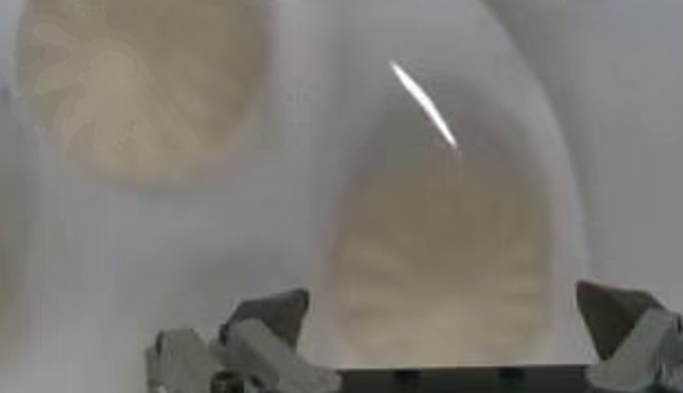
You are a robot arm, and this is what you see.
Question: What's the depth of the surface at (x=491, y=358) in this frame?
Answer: ~28.2 cm.

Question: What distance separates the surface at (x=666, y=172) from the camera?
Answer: ~29.7 cm.

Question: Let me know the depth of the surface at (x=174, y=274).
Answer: ~27.4 cm.

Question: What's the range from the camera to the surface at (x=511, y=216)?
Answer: ~28.3 cm.

